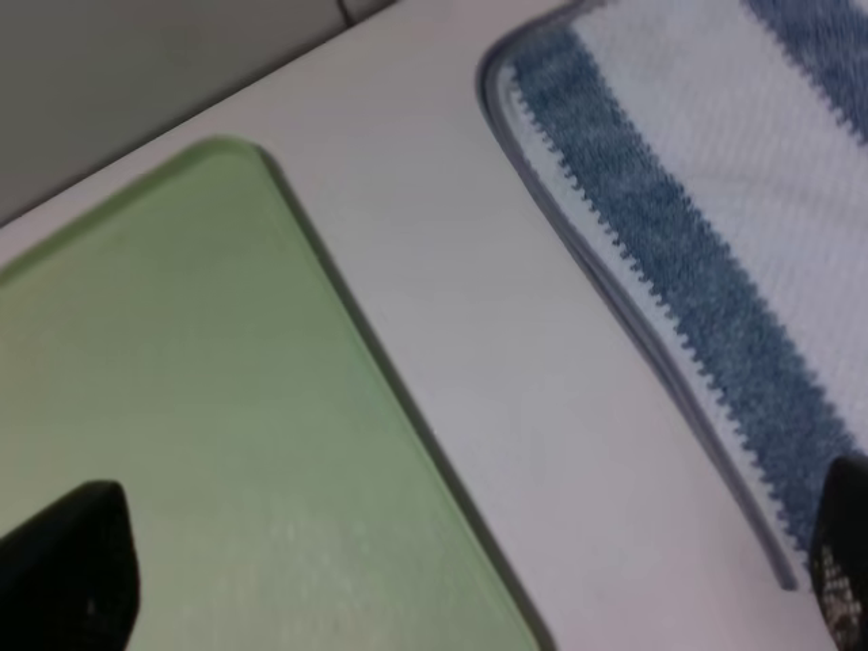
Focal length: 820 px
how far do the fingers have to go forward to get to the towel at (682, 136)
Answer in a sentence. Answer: The towel at (682, 136) lies ahead of the gripper tips, along the gripper axis, by 0.354 m.
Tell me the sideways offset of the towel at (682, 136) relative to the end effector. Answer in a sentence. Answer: For the fingers to line up with the towel at (682, 136), the hand should shift 0.130 m to the right.
